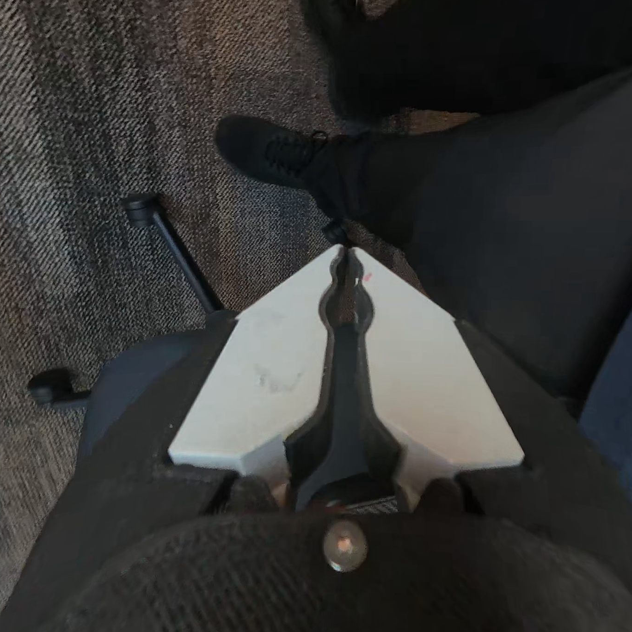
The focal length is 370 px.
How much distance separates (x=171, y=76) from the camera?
0.620 metres

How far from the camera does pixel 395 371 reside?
0.081 metres

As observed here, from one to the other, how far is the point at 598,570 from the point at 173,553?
57mm

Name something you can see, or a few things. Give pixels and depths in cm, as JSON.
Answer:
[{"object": "black laced shoe", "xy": [270, 149], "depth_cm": 65.3}, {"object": "grey-brown carpet", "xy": [48, 35], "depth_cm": 54.6}]

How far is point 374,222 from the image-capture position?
1.571 ft

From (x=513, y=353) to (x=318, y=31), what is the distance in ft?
2.312

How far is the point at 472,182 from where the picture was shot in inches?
10.51

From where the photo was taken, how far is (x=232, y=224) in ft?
2.570

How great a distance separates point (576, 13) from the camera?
24.6 cm

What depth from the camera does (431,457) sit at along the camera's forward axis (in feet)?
0.215

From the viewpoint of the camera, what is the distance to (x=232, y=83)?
2.158 ft

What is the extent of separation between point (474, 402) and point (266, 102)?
2.508 feet

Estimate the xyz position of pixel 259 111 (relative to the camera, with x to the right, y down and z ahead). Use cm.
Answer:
(-10.4, -39.6, 69.6)

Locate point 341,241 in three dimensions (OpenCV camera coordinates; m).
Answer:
(0.068, -0.185, 0.883)

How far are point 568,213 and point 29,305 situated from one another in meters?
0.831
